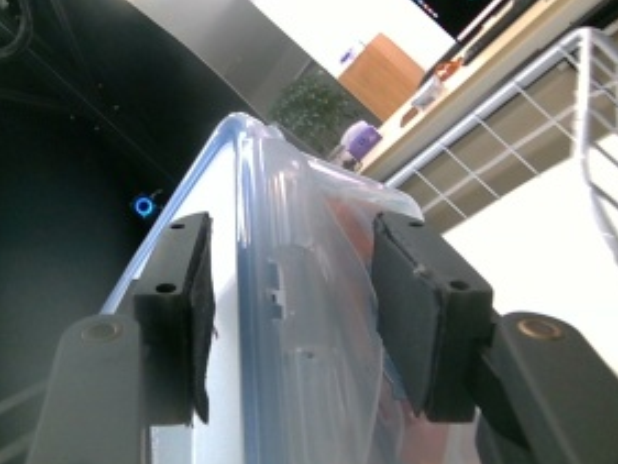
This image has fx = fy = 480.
* **the surface at x=280, y=421 or the surface at x=36, y=333 in front:** The surface at x=280, y=421
* **the surface at x=56, y=282 or the surface at x=214, y=23 in front:** The surface at x=56, y=282
* **the surface at x=29, y=293 or the surface at x=133, y=207 in front:** The surface at x=29, y=293
* **the surface at x=328, y=113 distance to camera:** 4.3 meters
* **spatial distance the surface at x=29, y=293 to the surface at x=328, y=113:** 3.4 meters
